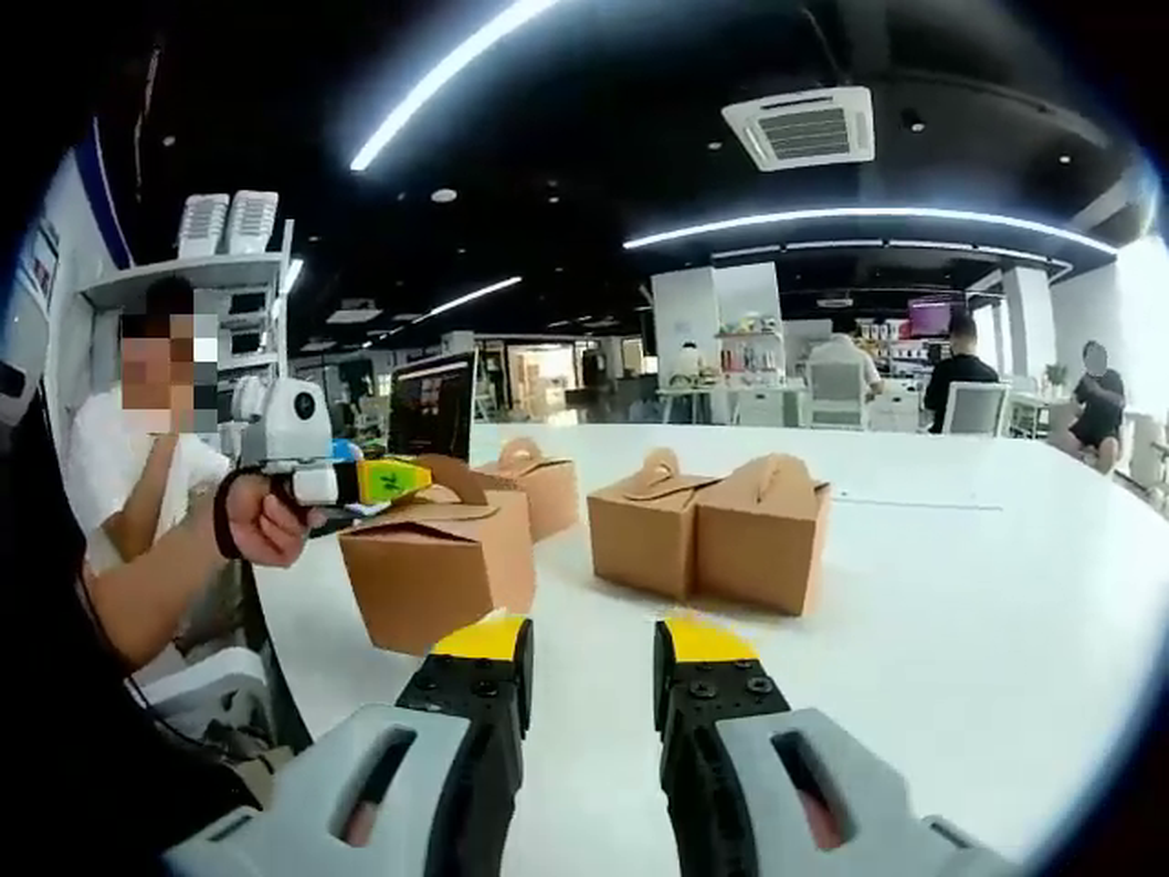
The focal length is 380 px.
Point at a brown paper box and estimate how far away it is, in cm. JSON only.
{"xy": [640, 516], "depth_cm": 30.2}
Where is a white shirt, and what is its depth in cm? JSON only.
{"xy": [837, 348], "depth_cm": 227.7}
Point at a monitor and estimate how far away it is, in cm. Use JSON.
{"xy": [431, 397], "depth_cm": 78.3}
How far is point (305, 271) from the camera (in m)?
3.192
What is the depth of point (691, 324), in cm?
476.0
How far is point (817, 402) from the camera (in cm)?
242.1
